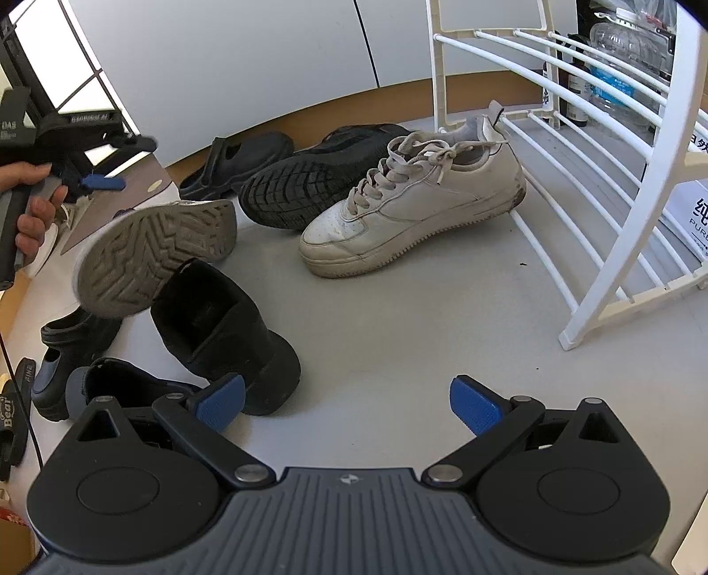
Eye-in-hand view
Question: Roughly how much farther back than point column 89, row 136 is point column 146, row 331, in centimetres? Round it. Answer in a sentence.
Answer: Relative to the camera, point column 146, row 331 is deeper than point column 89, row 136 by 26 cm.

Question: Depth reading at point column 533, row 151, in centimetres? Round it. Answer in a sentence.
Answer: Point column 533, row 151 appears at a camera distance of 47 cm.

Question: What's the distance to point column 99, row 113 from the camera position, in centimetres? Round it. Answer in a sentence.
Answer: Relative to the camera, point column 99, row 113 sits at a depth of 19 cm.

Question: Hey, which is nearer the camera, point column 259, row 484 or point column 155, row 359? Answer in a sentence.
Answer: Depth-wise, of point column 259, row 484 and point column 155, row 359, the nearer is point column 259, row 484.

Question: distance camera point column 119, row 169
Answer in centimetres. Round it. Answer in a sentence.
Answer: The camera's distance to point column 119, row 169 comes out to 104 cm.

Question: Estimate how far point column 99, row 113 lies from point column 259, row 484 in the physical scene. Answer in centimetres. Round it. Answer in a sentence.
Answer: The 3D distance between point column 259, row 484 and point column 99, row 113 comes to 31 cm.

